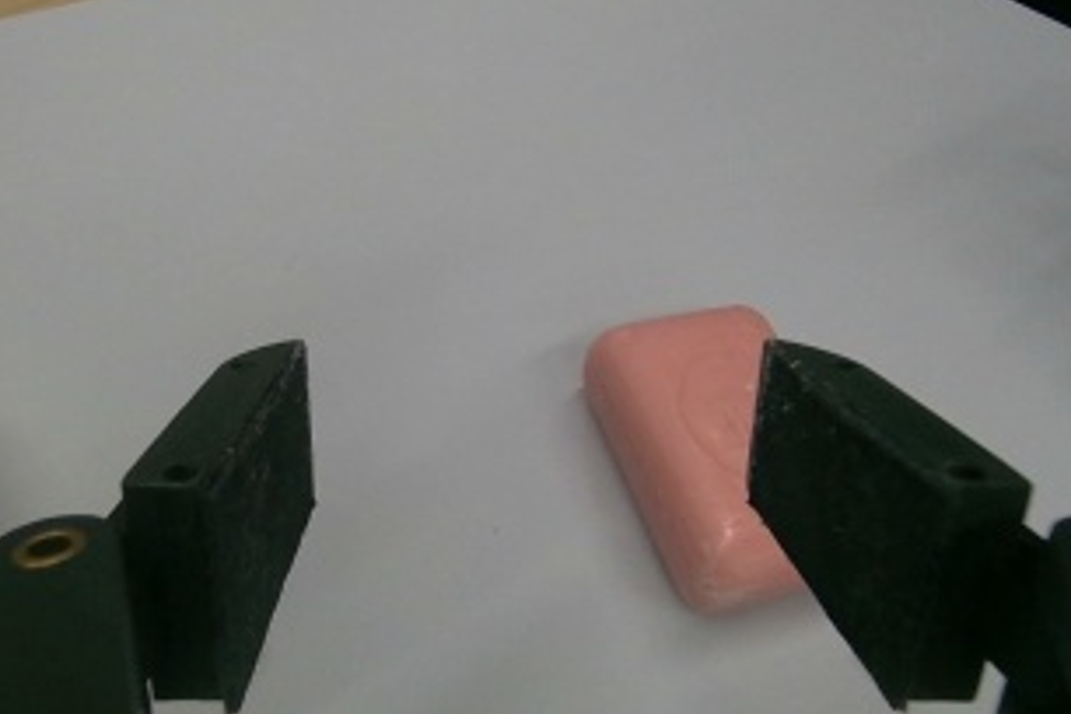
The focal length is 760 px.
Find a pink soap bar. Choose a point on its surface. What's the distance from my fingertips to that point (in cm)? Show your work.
Where the fingertips would meet: pixel (516, 400), depth ≈ 11.4 cm
Pink soap bar: pixel (670, 365), depth ≈ 20.0 cm
Ahead = object depth − fingertip depth = 20.0 − 11.4 = 8.6 cm
Right of the fingertips ≈ 4.8 cm
Down from the fingertips ≈ -0.3 cm
Total distance = √(ahead² + right² + down²) = √(8.6² + 4.8² + (-0.3)²) = 9.9 cm
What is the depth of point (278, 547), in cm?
8.7
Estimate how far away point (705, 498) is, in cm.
17.7
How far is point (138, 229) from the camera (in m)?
0.258
